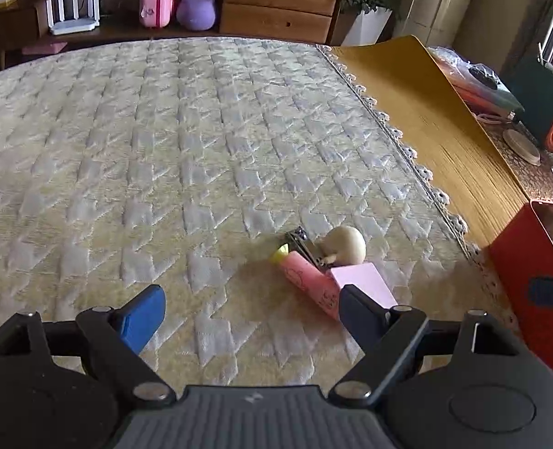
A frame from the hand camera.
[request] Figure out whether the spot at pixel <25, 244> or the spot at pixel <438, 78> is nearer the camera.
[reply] the spot at pixel <25, 244>
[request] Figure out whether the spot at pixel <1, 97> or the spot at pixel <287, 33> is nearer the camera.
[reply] the spot at pixel <1, 97>
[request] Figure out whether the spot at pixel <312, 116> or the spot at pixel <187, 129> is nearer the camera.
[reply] the spot at pixel <187, 129>
